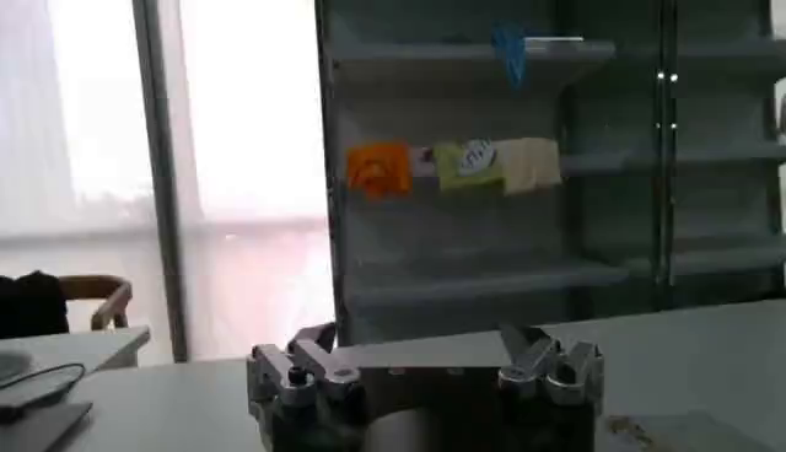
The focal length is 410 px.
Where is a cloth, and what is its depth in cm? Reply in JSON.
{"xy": [528, 154], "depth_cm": 120.7}
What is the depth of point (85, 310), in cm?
161.1
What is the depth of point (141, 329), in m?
0.762
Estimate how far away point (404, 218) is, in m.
1.538
